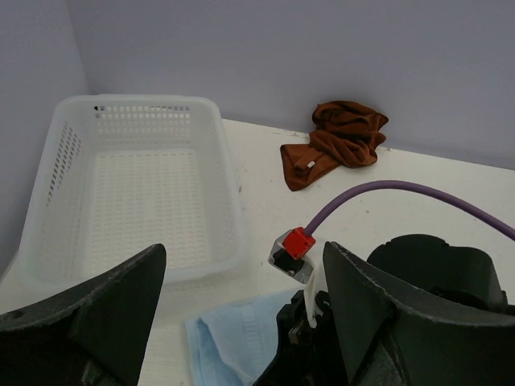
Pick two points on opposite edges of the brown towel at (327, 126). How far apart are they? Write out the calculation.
True span ≈ 13.8 cm
Opposite edges: (320, 105), (341, 164)
Apparent span = sqrt((341 - 320)^2 + (164 - 105)^2) = 63 px
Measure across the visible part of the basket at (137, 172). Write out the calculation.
True span ≈ 26.6 cm
Opposite edges: (31, 197), (235, 180)
Apparent span = sqrt((235 - 31)^2 + (197 - 180)^2) = 205 px
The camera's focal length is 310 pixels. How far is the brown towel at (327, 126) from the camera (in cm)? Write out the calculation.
Depth = focal length * true span / apparent span = 310 * 13.8 / 63 = 67.9 cm
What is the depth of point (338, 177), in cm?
66.5
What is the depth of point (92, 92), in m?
0.679
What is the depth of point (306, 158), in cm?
65.3
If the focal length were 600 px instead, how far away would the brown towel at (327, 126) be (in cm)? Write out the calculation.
Depth = focal length * true span / apparent span = 600 * 13.8 / 63 = 131.4 cm
